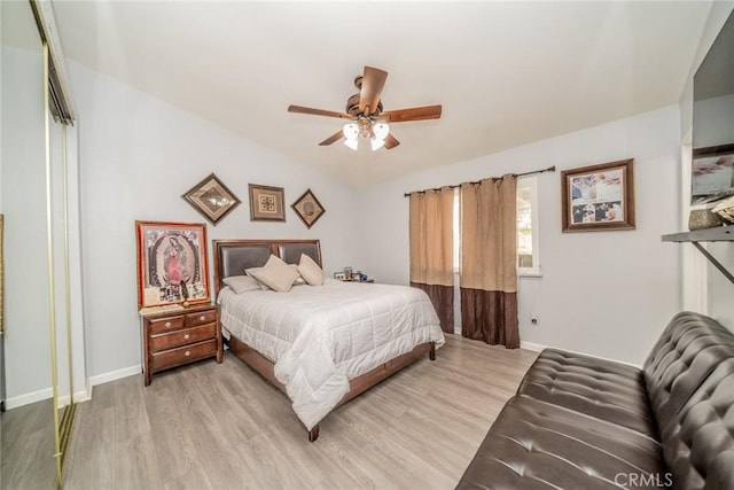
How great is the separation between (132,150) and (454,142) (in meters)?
3.70

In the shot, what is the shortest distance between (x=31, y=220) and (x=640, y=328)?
4.93 m

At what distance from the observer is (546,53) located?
2.03 m

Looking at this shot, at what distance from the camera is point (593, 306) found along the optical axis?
2.82 metres

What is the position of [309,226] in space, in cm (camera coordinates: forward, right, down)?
(453, -99, -31)

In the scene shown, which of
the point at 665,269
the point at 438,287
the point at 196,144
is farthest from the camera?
the point at 438,287

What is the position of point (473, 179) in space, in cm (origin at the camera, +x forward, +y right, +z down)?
(368, 147, -91)

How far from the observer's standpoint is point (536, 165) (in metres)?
3.17

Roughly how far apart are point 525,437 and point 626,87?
2873 mm

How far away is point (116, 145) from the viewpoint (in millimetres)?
2785

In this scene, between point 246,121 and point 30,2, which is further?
point 246,121

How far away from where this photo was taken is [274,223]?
13.5 feet

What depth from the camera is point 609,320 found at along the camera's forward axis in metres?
2.73

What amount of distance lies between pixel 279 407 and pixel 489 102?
133 inches

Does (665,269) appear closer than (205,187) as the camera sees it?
Yes

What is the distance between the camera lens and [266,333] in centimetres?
234

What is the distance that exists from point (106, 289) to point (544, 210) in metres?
4.85

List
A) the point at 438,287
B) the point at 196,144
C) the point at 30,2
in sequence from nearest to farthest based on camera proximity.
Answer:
the point at 30,2 < the point at 196,144 < the point at 438,287

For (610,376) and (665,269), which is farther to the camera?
(665,269)

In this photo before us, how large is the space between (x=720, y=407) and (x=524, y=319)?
2663 millimetres

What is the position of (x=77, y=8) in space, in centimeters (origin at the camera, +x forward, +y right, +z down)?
(203, -222, -181)

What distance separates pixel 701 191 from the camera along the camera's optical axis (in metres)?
1.24

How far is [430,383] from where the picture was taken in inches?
99.0
